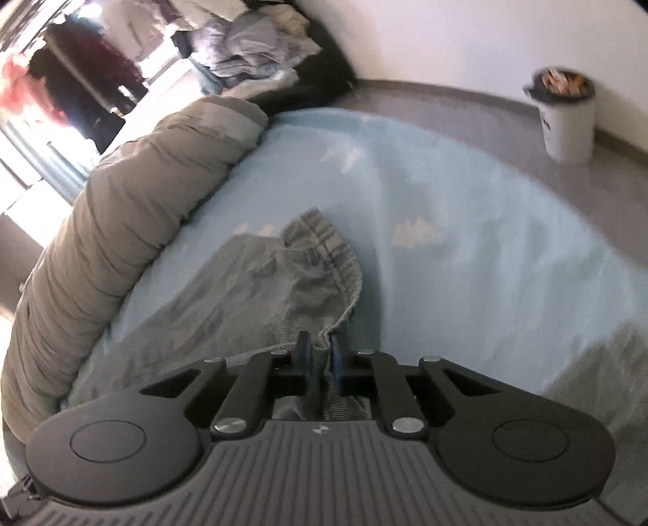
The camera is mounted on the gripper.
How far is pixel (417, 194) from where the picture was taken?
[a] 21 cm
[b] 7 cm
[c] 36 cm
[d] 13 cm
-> [a]
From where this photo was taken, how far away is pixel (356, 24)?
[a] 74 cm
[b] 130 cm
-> [b]
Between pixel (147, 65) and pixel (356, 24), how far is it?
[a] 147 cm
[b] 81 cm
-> [a]
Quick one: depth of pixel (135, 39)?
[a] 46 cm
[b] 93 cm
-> [b]
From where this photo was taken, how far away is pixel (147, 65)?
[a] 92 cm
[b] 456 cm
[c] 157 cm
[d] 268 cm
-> [c]
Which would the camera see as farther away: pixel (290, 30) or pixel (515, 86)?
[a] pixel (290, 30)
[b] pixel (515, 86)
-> [a]
